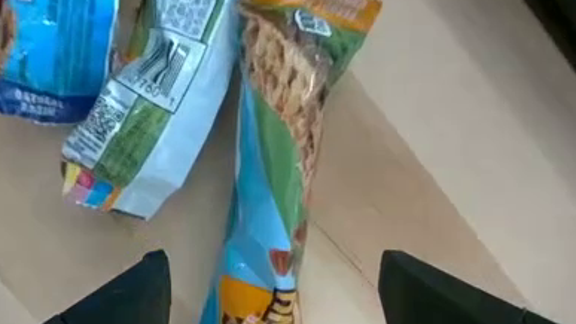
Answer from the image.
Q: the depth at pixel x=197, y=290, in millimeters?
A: 154
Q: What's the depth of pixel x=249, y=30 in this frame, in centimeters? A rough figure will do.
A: 13
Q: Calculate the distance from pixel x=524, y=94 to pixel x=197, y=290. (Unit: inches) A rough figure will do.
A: 5
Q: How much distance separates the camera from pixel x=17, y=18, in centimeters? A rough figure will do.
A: 12
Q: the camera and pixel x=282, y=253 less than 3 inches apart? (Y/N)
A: N.
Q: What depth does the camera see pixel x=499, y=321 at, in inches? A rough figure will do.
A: 3
